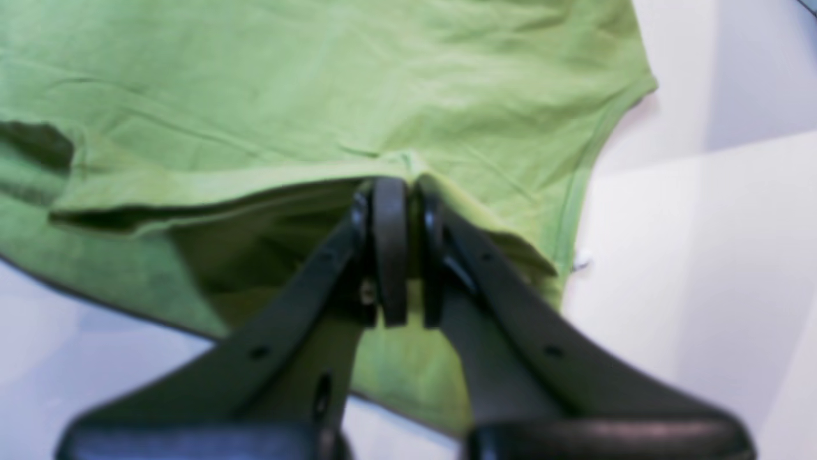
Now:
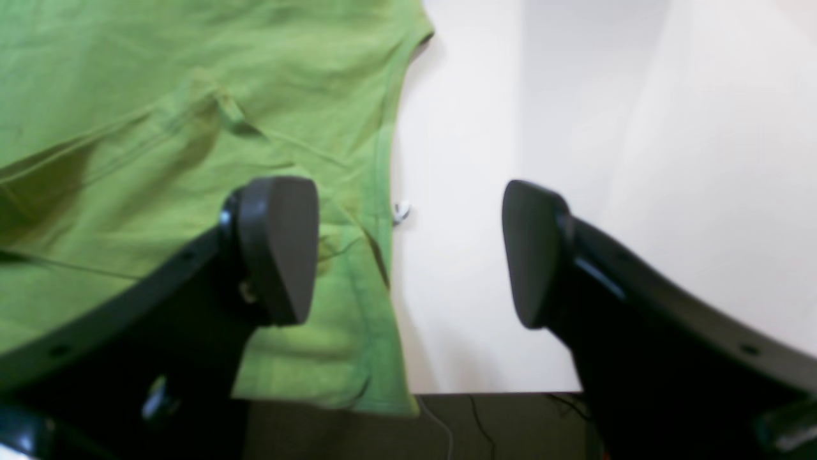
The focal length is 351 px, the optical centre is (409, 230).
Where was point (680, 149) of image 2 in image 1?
out of view
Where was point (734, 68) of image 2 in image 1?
out of view
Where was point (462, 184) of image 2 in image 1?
hidden
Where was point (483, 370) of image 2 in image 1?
out of view
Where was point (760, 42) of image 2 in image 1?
out of view
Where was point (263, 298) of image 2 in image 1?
on the gripper
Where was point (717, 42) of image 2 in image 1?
out of view
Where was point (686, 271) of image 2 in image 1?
out of view
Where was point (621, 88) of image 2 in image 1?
[798, 306]
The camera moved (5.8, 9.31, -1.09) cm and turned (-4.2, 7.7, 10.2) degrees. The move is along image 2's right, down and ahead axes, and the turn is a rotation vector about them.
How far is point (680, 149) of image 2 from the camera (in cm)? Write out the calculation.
Match in image 1: out of view, so can't triangulate
Estimated depth ≈ 25.9 cm
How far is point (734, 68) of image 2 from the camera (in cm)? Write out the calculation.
Match in image 1: out of view, so can't triangulate
Estimated depth ≈ 28.1 cm
